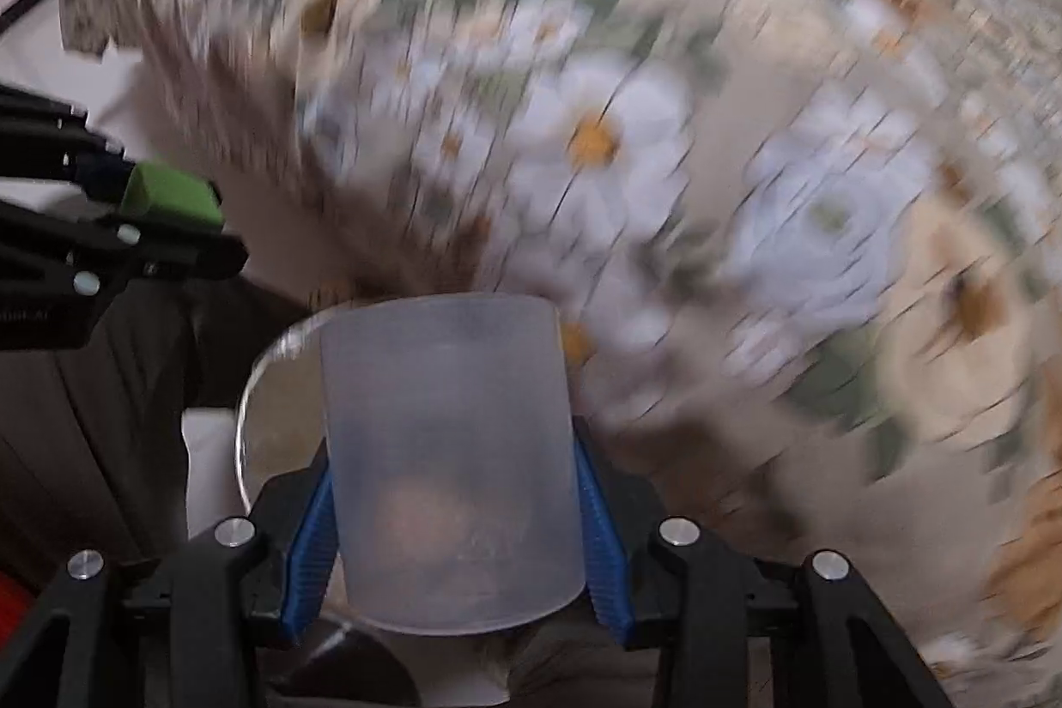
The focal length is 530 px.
Depth-wise, the translucent plastic cup or the beige floral-print bedspread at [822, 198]: which comes first?
a: the beige floral-print bedspread
b: the translucent plastic cup
Answer:
b: the translucent plastic cup
How wide should I open the fingers to get around the translucent plastic cup?
a: 7.2 centimetres
b: 4.6 centimetres
Answer:
b: 4.6 centimetres
